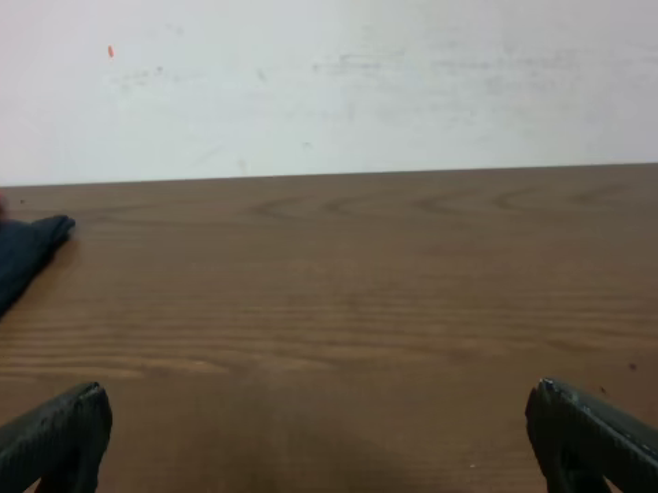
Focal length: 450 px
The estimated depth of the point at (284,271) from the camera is 42 cm.
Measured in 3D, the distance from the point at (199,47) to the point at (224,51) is 3 cm.
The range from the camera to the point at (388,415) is 29 cm.
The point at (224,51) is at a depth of 53 cm.
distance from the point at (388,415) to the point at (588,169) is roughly 52 cm
